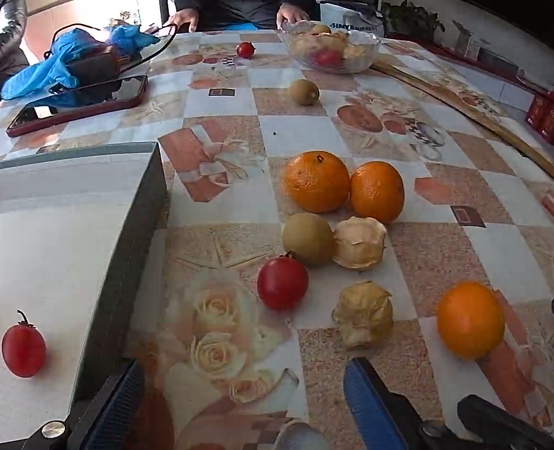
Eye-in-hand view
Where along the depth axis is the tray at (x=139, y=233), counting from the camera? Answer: 5.9 inches
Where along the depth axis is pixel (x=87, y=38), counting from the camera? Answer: 12.8 inches
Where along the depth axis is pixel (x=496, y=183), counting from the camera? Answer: 9.8 inches
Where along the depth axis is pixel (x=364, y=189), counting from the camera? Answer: 7.0 inches
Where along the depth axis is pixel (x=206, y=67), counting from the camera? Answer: 14.4 inches
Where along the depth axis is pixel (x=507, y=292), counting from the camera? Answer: 6.6 inches
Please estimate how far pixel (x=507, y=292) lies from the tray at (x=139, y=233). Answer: 8.5 inches
